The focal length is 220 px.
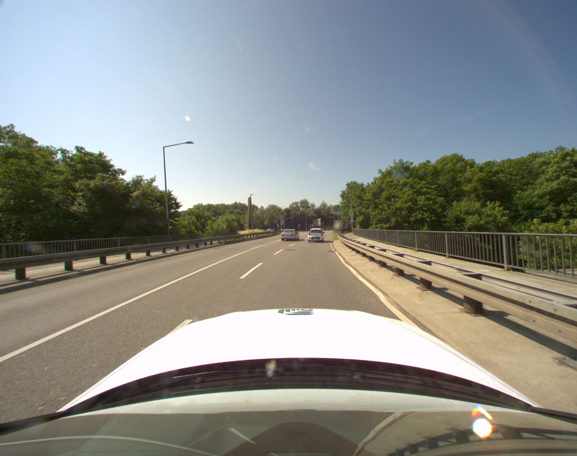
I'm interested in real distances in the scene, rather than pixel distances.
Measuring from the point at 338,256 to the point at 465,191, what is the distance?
4922 centimetres

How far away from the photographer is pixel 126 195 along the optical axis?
18295 millimetres

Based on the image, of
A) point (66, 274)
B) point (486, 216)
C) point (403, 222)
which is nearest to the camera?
point (66, 274)

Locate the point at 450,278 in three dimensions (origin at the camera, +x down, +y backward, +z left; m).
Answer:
(0.83, -3.50, -2.56)

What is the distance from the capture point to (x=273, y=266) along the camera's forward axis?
27.9 feet

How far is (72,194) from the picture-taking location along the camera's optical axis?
1595 cm

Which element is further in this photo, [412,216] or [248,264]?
[412,216]

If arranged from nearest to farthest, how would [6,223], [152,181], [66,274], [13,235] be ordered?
[66,274] < [13,235] < [6,223] < [152,181]

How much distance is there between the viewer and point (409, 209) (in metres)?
30.6

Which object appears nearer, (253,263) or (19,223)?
(253,263)

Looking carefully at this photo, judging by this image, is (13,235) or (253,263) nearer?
(253,263)

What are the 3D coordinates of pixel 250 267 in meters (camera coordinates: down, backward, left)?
(1.58, -8.58, 1.65)

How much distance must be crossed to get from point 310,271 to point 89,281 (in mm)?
6796

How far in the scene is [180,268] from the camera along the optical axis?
332 inches

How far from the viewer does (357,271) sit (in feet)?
23.4

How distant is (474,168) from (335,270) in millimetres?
48658

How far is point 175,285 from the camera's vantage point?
5.88 meters

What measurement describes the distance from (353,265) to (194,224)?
28.8 m

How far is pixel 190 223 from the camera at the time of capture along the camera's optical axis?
31458mm

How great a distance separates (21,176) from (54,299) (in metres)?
15.9

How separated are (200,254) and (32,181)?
12610 mm

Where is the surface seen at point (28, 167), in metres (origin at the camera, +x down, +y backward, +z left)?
(-3.80, -13.93, 17.02)

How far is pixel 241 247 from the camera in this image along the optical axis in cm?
1775
